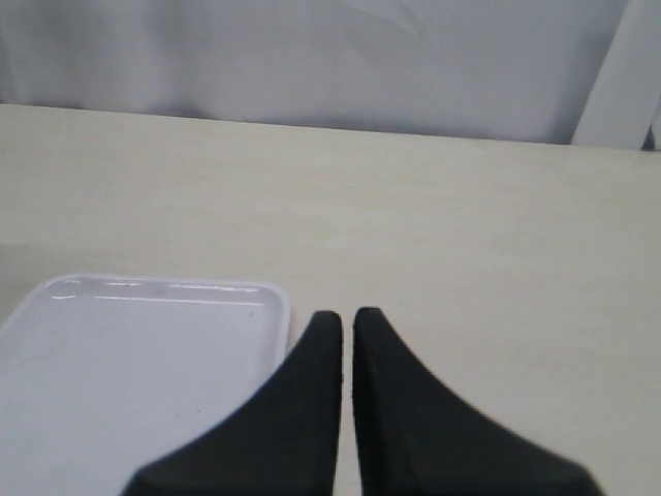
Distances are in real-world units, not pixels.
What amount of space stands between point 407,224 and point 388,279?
0.094 m

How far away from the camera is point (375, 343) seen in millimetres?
96

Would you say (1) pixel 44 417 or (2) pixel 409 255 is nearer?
(1) pixel 44 417

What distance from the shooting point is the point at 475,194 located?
0.581 m

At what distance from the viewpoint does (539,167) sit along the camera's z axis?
25.68 inches

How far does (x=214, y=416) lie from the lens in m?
0.326

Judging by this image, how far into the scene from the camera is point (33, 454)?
29.7 centimetres

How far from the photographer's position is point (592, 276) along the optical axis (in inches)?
18.50

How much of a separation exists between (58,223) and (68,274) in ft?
0.324

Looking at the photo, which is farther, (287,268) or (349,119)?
(349,119)

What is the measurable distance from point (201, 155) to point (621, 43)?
0.537 metres

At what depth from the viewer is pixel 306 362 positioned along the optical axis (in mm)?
89

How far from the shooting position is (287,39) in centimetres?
66.9

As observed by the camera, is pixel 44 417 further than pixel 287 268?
No

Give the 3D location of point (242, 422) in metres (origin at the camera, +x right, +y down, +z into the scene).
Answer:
(-0.012, 0.026, 0.069)

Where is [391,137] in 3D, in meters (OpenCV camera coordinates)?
(0.087, -0.125, 0.703)

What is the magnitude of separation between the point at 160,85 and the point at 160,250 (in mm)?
343

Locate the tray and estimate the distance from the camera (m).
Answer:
(135, 362), 0.357 m
